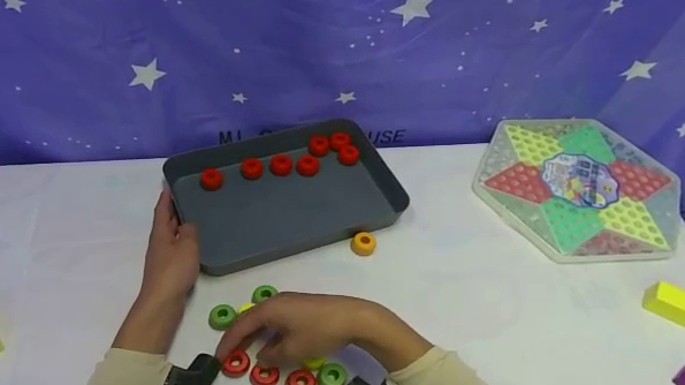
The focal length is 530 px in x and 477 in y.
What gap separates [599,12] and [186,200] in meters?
0.542

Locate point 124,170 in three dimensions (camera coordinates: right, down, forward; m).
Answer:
(-0.285, -0.032, 0.674)

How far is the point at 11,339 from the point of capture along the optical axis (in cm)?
51.0

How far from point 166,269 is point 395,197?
294mm

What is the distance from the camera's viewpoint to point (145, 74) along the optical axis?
599 millimetres

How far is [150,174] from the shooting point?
669mm

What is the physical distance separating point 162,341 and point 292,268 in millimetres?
178

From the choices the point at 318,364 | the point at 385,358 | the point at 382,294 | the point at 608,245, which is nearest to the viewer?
the point at 385,358

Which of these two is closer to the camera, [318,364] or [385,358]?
[385,358]

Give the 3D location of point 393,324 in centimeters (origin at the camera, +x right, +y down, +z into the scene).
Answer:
(4.3, 12.6, 45.4)

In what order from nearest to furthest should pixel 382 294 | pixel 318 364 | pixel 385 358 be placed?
pixel 385 358
pixel 318 364
pixel 382 294

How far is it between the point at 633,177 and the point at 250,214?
1.729 ft

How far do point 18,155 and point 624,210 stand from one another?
31.35 inches

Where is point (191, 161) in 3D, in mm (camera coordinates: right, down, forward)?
(-196, -45, 675)

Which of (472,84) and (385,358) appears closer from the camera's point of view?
(385,358)

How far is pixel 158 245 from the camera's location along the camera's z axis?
0.517 metres

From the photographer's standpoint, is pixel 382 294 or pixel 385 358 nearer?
pixel 385 358

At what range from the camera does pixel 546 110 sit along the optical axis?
772 millimetres

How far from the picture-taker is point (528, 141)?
2.524ft

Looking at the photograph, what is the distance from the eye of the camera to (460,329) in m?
0.580

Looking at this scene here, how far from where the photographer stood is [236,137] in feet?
2.416

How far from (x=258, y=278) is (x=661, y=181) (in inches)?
22.54

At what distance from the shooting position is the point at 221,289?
0.576 meters
